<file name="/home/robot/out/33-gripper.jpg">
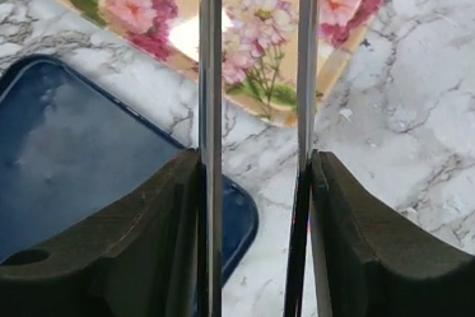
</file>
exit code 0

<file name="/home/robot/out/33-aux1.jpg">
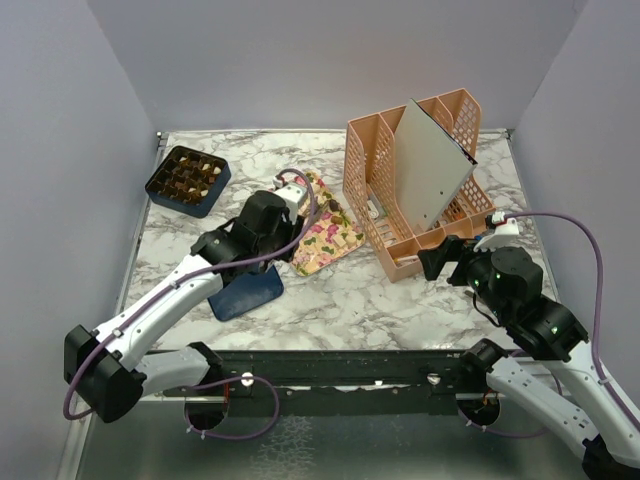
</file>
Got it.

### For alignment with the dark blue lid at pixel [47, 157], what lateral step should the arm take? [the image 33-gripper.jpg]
14 cm left

